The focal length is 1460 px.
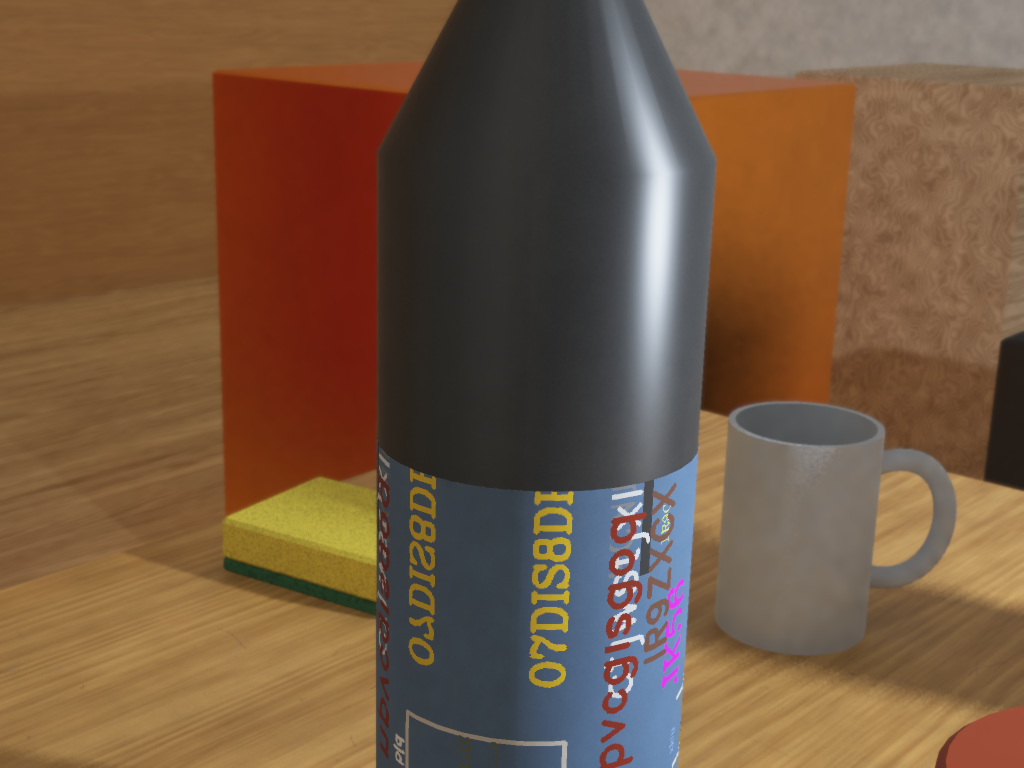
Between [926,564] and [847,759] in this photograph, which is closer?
[847,759]

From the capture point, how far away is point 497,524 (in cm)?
36.3

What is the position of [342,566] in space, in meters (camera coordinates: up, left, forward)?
(-0.081, 0.076, 0.652)

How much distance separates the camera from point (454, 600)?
37.3 cm

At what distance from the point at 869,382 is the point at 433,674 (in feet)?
7.91

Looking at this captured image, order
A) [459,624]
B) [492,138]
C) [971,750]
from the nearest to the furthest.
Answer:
[971,750] → [492,138] → [459,624]

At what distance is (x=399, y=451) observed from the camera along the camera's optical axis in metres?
0.38

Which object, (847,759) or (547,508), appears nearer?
(547,508)

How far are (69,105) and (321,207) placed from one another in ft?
7.61

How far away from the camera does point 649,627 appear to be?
0.38 meters

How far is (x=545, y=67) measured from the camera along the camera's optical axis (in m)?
0.34

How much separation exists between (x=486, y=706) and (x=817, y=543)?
268 mm

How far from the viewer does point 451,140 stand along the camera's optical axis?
0.35 m

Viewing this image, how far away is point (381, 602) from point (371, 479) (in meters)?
0.42

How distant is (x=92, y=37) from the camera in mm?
3847

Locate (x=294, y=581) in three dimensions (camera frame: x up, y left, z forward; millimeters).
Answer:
(-91, 100, 670)

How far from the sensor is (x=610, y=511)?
36.5 cm
